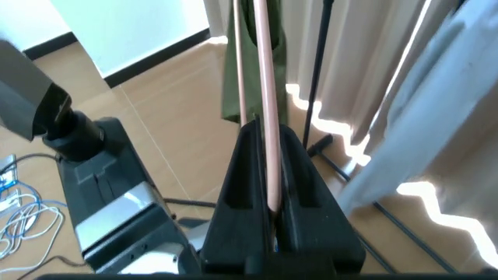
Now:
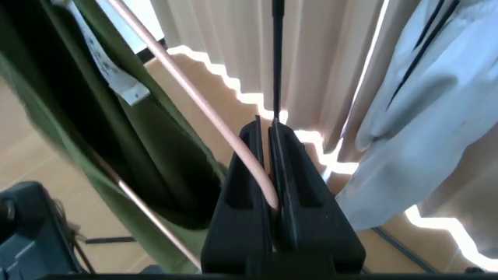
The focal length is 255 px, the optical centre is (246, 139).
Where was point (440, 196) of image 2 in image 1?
[460, 193]
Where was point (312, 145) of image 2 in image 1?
[340, 137]
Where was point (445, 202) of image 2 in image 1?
[466, 200]
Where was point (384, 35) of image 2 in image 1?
[424, 29]
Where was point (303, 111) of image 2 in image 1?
[337, 102]
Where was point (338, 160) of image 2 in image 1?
[365, 152]
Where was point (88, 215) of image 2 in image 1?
hidden
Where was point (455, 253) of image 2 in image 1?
[473, 252]
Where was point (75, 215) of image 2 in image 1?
hidden
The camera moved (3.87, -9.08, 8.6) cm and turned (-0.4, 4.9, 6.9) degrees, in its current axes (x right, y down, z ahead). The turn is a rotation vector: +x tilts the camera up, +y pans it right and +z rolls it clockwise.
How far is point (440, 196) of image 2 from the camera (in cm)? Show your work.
Same point in image 1: (460, 193)
Lens distortion: small
With the camera's turn undone = (460, 193) rotated by (0.4, -4.9, -6.9) degrees = (429, 165)
Disparity in y = 165 - 196 = -31 px
Pixels from centre = 165 - 139 = 26 px
Depth = (focal length × move down - pixels from centre × move ahead) / disparity = (255 × (-9.08) - 26 × 8.6) / (-31) = (-2315.4 - 223.6) / (-31) = -2539 / (-31) = 81.9 cm
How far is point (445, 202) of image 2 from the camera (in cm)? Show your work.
Same point in image 1: (466, 200)
Lens distortion: small
With the camera's turn undone = (466, 200) rotated by (0.4, -4.9, -6.9) degrees = (435, 170)
Disparity in y = 170 - 202 = -32 px
Pixels from centre = 170 - 139 = 31 px
Depth = (focal length × move down - pixels from centre × move ahead) / disparity = (255 × (-9.08) - 31 × 8.6) / (-32) = (-2315.4 - 266.6) / (-32) = -2582 / (-32) = 80.7 cm
